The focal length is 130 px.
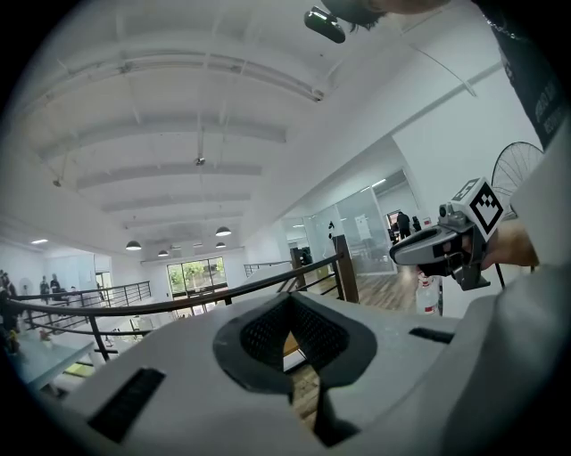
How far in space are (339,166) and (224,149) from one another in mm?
2677

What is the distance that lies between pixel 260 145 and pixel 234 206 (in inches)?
130.23

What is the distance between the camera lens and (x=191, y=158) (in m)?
2.732

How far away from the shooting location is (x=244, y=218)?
6.418 meters

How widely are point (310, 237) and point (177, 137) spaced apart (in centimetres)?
502.2

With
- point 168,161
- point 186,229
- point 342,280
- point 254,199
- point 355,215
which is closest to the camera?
point 342,280

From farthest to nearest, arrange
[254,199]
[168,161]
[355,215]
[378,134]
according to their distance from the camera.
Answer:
[254,199] → [355,215] → [168,161] → [378,134]

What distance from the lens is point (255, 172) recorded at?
13.017 ft

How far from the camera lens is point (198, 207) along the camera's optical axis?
193.65 inches

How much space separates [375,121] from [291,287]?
3364mm

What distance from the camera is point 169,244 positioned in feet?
19.222

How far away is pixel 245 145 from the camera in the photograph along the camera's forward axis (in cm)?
290.3

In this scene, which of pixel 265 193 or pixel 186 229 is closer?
pixel 265 193

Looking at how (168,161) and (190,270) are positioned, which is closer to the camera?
(168,161)

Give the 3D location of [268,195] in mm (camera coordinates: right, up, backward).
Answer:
(-538, 944, -3941)

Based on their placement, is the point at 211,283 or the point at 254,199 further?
the point at 211,283

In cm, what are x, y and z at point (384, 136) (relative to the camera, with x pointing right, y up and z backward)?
(115.4, 107.8, -121.8)

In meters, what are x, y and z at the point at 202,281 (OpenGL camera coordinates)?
(-4.505, -2.928, -6.177)

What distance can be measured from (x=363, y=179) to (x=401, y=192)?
3955mm

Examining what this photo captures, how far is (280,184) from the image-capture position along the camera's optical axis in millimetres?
3305

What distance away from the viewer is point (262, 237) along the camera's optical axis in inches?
206.01

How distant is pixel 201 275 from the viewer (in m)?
6.241

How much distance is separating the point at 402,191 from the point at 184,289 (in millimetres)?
11955
